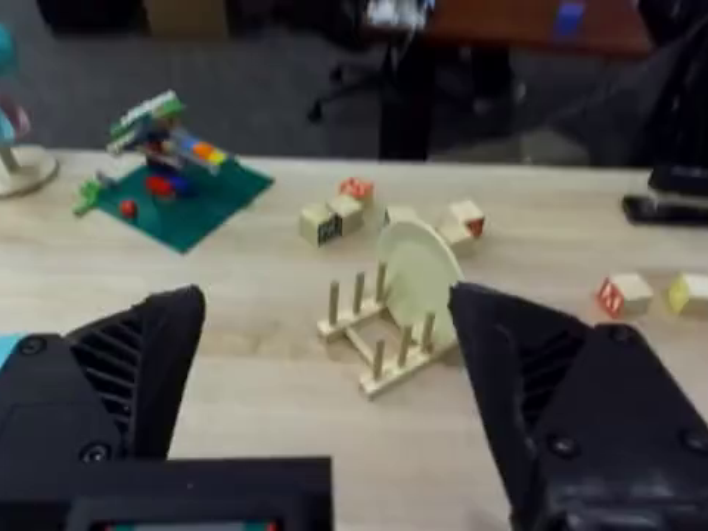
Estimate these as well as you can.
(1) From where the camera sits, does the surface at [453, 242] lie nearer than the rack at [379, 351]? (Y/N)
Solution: N
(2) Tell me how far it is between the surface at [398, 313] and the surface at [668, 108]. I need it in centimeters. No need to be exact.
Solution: 247 cm
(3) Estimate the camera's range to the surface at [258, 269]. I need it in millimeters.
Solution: 556 mm
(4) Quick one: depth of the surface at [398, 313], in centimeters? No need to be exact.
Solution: 50 cm
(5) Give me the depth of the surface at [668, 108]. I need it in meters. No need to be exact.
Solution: 2.43 m
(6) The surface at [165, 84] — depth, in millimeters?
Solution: 2664 mm
